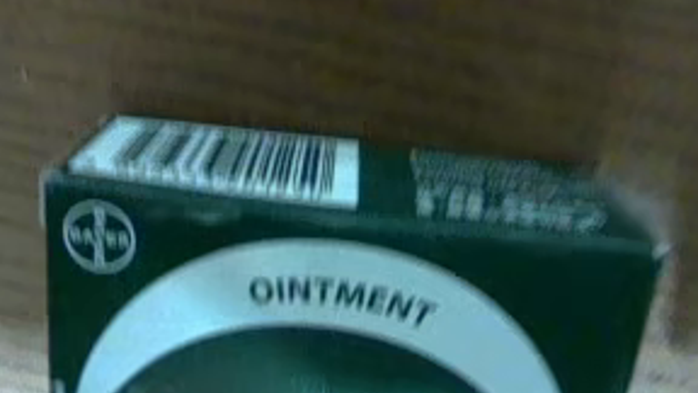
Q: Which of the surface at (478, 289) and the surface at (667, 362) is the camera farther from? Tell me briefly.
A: The surface at (667, 362), by depth.
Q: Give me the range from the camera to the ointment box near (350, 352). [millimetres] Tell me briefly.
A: Close to 84 mm.
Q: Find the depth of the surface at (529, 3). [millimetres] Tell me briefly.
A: Roughly 97 mm from the viewpoint.
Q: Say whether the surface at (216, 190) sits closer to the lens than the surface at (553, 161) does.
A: yes
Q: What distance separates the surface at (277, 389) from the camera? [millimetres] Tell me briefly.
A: That's 86 mm.
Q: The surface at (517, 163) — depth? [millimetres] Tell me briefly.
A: Around 103 mm.
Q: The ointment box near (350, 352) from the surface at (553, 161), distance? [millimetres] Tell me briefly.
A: ~39 mm
